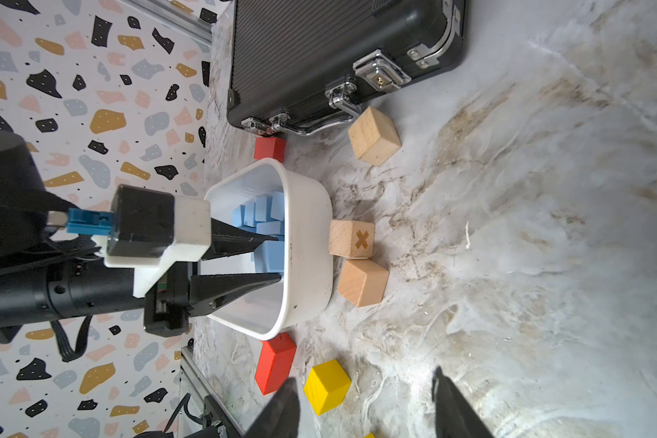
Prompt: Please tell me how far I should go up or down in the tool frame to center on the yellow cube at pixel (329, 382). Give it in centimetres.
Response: Down by 13.6 cm.

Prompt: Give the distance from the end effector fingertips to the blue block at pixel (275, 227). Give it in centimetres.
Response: 24.9 cm.

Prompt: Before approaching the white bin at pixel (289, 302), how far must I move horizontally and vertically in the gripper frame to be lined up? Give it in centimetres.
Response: Left by 6.9 cm, then down by 6.3 cm.

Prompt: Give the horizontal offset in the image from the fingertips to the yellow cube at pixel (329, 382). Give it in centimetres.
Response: Left by 3.7 cm.

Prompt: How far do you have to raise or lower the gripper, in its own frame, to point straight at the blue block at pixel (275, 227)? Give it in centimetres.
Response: Down by 4.1 cm.

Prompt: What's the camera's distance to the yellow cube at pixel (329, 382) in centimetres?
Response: 25.1 cm.

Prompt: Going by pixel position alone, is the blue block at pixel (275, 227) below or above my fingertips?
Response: Above.

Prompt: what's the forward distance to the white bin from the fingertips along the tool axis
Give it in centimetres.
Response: 12.2 cm.

